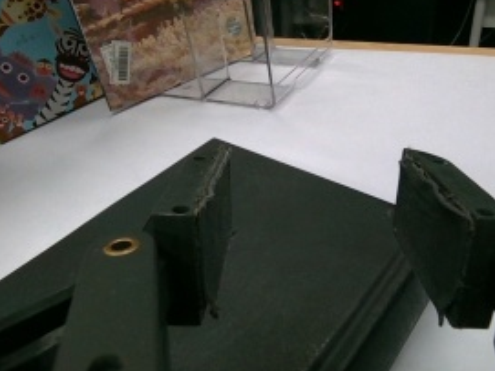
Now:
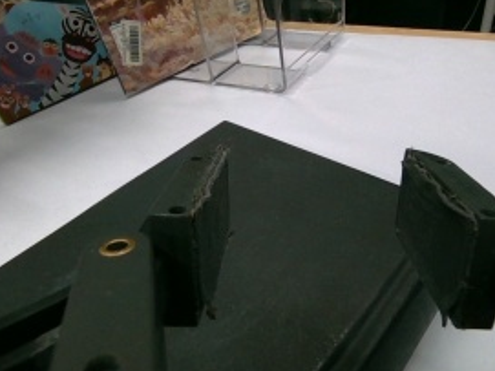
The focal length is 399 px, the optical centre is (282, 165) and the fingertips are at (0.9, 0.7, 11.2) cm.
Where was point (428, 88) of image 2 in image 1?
[413, 102]
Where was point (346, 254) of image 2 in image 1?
[328, 267]
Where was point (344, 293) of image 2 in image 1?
[326, 304]
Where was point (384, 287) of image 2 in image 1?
[364, 298]
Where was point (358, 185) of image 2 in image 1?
[342, 199]
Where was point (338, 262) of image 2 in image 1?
[321, 274]
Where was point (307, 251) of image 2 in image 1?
[291, 264]
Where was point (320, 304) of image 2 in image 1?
[303, 315]
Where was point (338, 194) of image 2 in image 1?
[322, 209]
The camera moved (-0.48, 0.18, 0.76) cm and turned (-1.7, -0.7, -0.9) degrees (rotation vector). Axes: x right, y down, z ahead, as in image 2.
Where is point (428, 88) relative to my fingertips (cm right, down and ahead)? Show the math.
In image 1: (413, 102)
Lens distortion: small
Corrected for the turn = (413, 102) rotated by (1.7, 0.7, 0.9) degrees = (420, 92)
Disparity in x = 420 - 428 = -8 px, too small to triangulate
Depth ≈ 33.0 cm
Right of the camera = (x - centre x) × depth / focal length = (428 - 282) × 33.0 / 399 = 12.1 cm
Down from the camera = (y - centre y) × depth / focal length = (88 - 165) × 33.0 / 399 = -6.4 cm
From the fingertips = (right, down, depth) - fingertips = (12.1, -6.4, 33.0) - (0.9, 0.7, 11.2) = (11.2, -7.1, 21.8) cm
Between the fingers? no
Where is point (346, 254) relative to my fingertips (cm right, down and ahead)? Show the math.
In image 1: (328, 267)
Lens distortion: small
Corrected for the turn = (328, 267) rotated by (1.7, 0.7, 0.9) degrees = (331, 255)
Disparity in x = 331 - 346 = -15 px
Pixels from centre = 331 - 282 = 49 px
Depth = (focal length × move right - pixels from centre × move ahead) / disparity = (399 × (-0.48) - 49 × 0.76) / (-15) = (-191.52 - 37.24) / (-15) = -228.76 / (-15) = 15.3 cm
Right of the camera = (x - centre x) × depth / focal length = (346 - 282) × 15.3 / 399 = 2.5 cm
Down from the camera = (y - centre y) × depth / focal length = (254 - 165) × 15.3 / 399 = 3.4 cm
From the fingertips = (right, down, depth) - fingertips = (2.5, 3.4, 15.3) - (0.9, 0.7, 11.2) = (1.6, 2.7, 4.1) cm
Between the fingers? no
